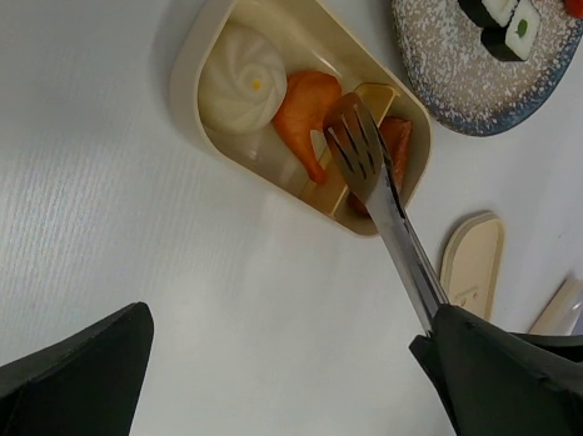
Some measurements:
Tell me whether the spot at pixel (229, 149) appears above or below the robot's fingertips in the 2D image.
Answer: Above
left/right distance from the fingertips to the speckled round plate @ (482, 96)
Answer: Right by 157 mm
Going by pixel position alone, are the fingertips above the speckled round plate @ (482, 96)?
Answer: No
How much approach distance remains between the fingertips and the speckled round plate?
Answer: 296 mm
